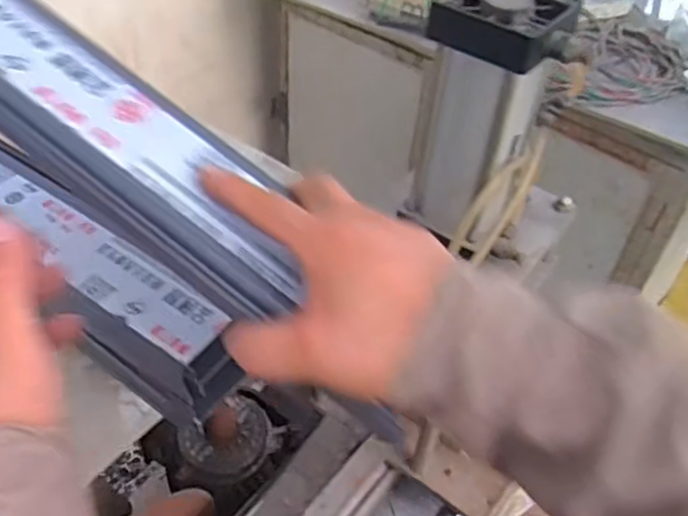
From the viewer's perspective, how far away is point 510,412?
285 mm

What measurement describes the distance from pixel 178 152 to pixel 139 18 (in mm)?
1202

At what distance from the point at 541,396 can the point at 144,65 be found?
1.387 meters

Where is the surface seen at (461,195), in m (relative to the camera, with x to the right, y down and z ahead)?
(0.111, -0.060, 0.645)

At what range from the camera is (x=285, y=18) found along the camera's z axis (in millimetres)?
1649

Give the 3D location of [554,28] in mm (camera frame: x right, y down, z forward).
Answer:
(163, -179, 527)

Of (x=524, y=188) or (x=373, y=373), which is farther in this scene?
(x=524, y=188)

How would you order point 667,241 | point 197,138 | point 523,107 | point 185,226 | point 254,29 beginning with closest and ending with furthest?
point 185,226 → point 197,138 → point 523,107 → point 667,241 → point 254,29

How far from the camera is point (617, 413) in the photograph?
274mm

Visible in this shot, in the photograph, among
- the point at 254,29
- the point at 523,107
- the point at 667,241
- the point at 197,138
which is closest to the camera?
the point at 197,138

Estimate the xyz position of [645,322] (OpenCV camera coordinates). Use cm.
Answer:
(12.8, 2.7, 29.3)

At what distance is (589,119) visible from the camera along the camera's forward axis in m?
1.256

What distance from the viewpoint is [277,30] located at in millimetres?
1678

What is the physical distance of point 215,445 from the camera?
36.89 inches

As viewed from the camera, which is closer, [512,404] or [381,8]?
[512,404]

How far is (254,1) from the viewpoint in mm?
1616

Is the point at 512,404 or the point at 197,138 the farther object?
the point at 197,138

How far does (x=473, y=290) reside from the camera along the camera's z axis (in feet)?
1.002

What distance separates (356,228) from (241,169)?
0.092 meters

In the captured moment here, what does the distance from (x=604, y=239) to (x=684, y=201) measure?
0.170m

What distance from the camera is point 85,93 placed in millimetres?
362

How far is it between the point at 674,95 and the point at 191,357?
1125 millimetres

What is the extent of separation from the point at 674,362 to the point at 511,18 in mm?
346
